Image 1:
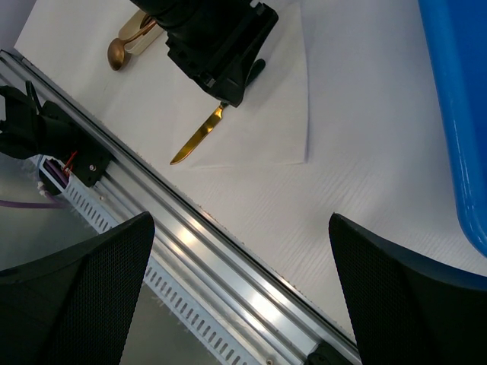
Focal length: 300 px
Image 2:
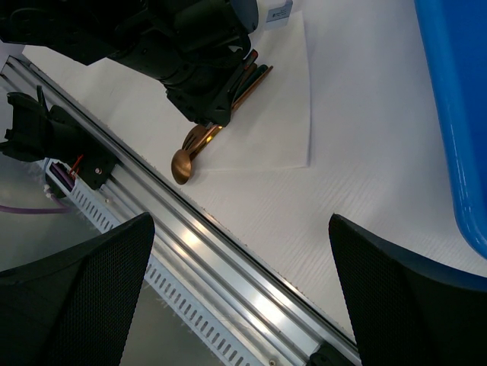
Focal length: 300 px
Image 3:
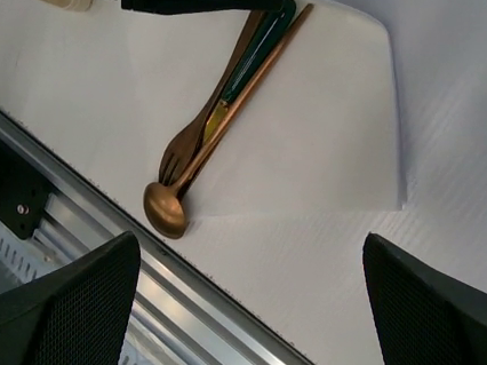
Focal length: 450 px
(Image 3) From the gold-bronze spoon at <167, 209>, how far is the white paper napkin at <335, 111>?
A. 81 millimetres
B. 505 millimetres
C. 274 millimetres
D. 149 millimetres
D
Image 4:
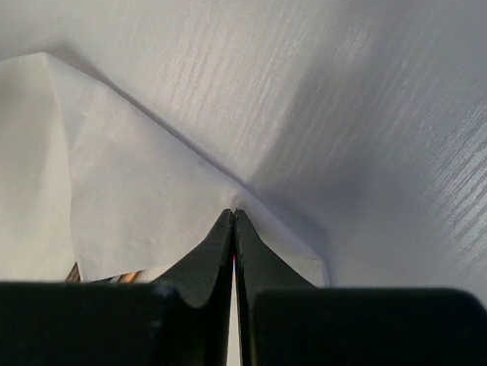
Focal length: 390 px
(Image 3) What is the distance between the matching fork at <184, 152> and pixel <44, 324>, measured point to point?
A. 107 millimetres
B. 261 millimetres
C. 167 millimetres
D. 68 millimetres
B
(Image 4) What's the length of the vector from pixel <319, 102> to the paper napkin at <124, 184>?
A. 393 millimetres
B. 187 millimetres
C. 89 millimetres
C
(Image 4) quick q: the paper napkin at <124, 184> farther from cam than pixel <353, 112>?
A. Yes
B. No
A
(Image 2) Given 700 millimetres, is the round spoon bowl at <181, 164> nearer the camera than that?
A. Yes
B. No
A
